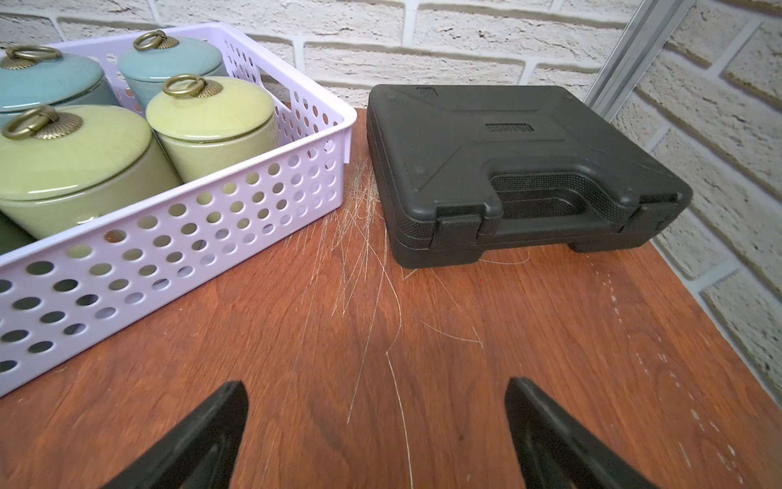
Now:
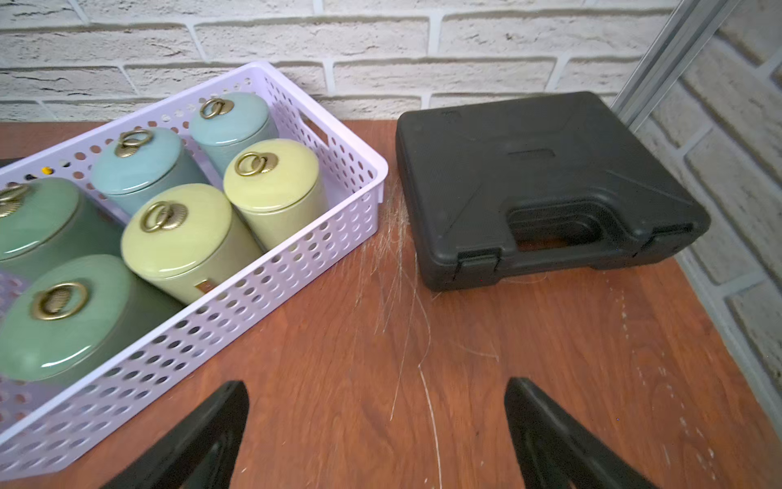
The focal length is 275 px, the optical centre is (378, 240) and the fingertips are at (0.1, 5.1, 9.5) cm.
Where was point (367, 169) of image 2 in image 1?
[333, 120]
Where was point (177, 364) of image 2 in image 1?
[34, 343]
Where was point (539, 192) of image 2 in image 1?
[521, 157]
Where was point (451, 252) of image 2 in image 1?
[428, 206]
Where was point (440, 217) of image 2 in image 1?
[415, 172]
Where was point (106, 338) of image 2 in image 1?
out of view
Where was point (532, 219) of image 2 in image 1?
[514, 190]
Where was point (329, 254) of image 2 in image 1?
[280, 217]
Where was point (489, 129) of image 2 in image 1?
[466, 102]
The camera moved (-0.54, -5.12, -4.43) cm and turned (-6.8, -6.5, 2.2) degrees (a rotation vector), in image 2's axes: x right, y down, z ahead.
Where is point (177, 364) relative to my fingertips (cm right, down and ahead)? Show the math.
Match in image 1: (34, 343)
Lens distortion: small
With the camera's turn undone = (34, 343) rotated by (6.8, 6.5, -2.2) degrees = (117, 308)
Parallax in x = 117 - 177 = -60 px
Pixels from centre = 117 - 378 = -261 px
Depth = (focal length * move right - pixels from centre * move ahead) / parallax = (275 * (-0.54) - (-261) * (-4.43)) / (-60) = (-148.5 - 1156.23) / (-60) = -1304.73 / (-60) = 21.7 cm
Right of the camera ~ -15.9 cm
Down from the camera ~ 9.2 cm
Offset = (right, down, depth) - fingertips = (-15.9, 9.2, 21.7) - (0.1, 5.1, 9.5) = (-16.0, 4.1, 12.2) cm
If I closed now, would that point be between the fingertips? no
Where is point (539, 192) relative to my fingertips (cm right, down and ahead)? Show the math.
Match in image 1: (521, 157)
Lens distortion: small
With the camera's turn undone = (521, 157) rotated by (6.8, 6.5, -2.2) degrees = (567, 105)
Parallax in y = 105 - 192 = -87 px
Pixels from centre = 105 - 240 = -135 px
Depth = (focal length * move down - pixels from centre * move ahead) / parallax = (275 * (-5.12) - (-135) * (-4.43)) / (-87) = (-1408 - 598.05) / (-87) = -2006.05 / (-87) = 23.1 cm
Right of the camera ~ 13.5 cm
Down from the camera ~ -3.8 cm
Offset = (right, down, depth) - fingertips = (13.5, -3.8, 23.1) - (0.1, 5.1, 9.5) = (13.4, -8.9, 13.6) cm
If I closed now, would that point be between the fingertips? no
